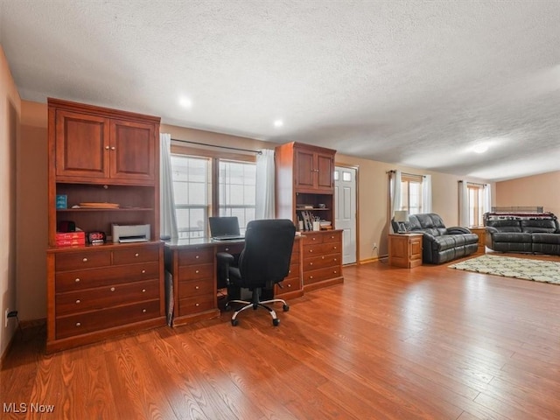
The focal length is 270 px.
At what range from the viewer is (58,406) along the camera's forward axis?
64.9 inches

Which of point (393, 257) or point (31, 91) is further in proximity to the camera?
point (393, 257)

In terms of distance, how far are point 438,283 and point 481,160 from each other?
451 centimetres

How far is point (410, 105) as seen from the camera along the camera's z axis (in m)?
3.55

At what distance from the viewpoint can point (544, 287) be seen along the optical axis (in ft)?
13.5

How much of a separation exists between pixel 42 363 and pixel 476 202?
1169 cm

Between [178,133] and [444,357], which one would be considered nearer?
[444,357]

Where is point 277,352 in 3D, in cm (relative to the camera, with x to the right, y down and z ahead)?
(-2, 118, 229)

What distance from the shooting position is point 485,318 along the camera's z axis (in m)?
2.94

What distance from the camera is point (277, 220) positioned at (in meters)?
2.80

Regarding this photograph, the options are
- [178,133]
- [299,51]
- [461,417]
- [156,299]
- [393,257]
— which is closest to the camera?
[461,417]

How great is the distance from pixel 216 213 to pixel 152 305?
1516 mm

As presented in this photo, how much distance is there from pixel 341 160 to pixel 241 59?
3638 mm

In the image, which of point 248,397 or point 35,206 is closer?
point 248,397

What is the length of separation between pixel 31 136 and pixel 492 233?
9771 millimetres

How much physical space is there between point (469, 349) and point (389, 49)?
2.60 metres

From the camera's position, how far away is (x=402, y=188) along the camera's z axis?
22.9 ft

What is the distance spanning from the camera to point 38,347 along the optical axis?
2.37 meters

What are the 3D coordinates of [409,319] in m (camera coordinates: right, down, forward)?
(1.38, 1.17, 2.93)

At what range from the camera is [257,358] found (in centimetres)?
219

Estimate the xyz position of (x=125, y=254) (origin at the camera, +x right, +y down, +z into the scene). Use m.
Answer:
(-1.48, 0.42, 2.62)

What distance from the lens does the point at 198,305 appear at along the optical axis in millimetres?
2959

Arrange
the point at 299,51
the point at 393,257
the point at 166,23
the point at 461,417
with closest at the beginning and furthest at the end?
the point at 461,417, the point at 166,23, the point at 299,51, the point at 393,257
